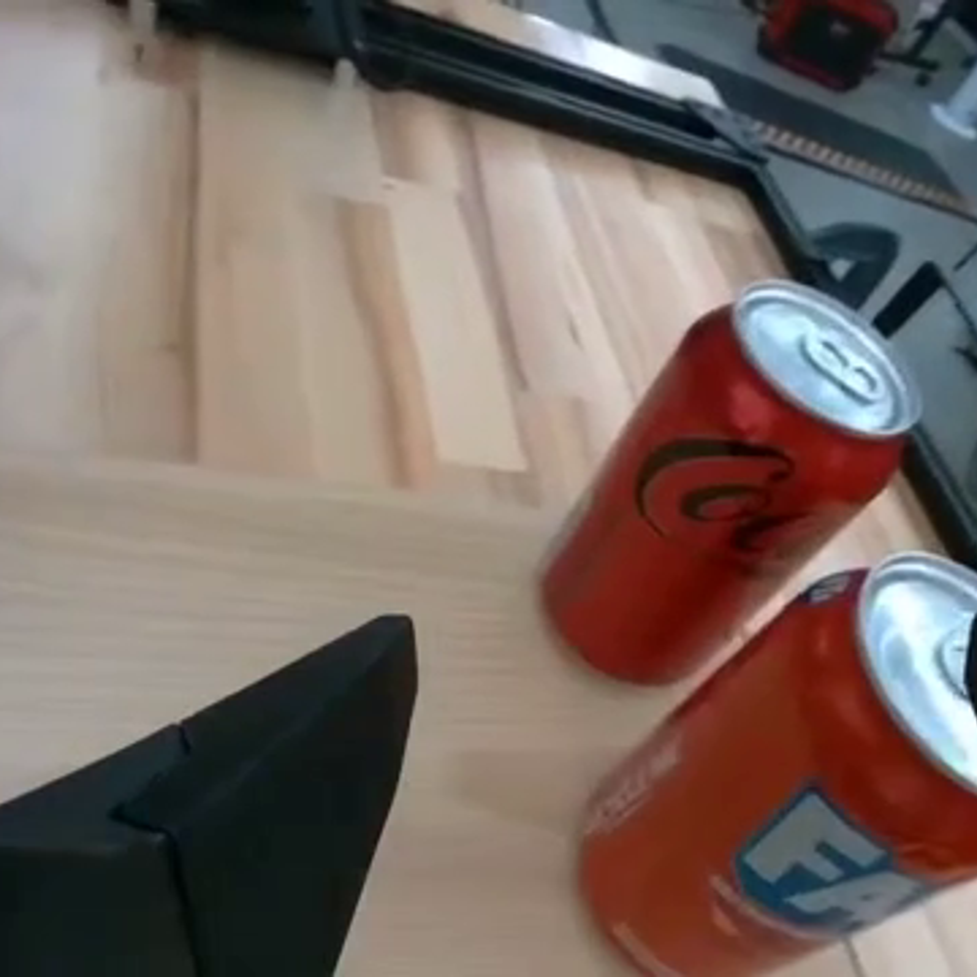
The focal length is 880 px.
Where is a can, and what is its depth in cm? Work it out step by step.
Pixel: (804, 804)
Edge pixels: (749, 643), (878, 921)
Span in the image = sqrt((878 - 749)^2 + (921 - 643)^2) = 306 px
Real span: about 6.3 cm
Depth = focal length * real span / span in the image = 880 * 6.3 / 306 = 18.1 cm
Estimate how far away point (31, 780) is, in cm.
20.4
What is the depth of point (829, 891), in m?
0.178
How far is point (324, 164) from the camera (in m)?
0.476
